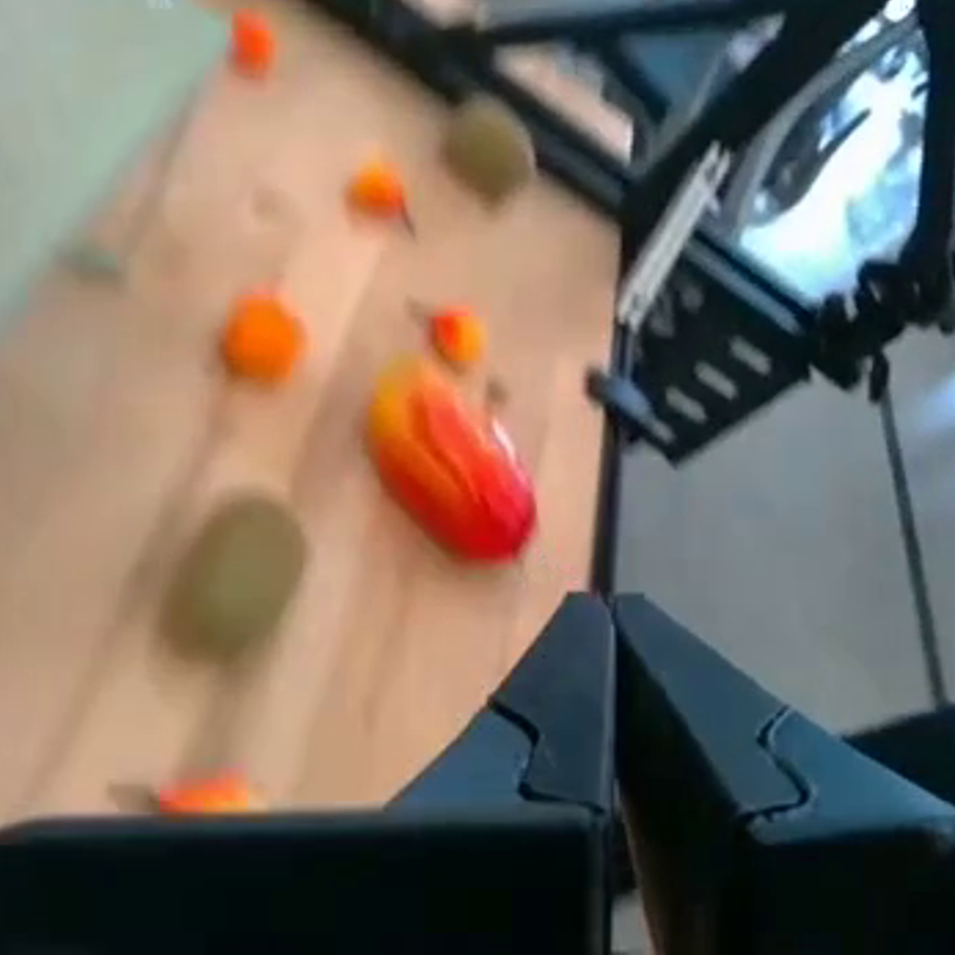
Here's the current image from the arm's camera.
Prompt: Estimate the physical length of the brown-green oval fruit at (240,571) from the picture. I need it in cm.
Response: 6.9 cm.

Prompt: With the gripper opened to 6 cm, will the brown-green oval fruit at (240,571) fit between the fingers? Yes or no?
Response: Yes.

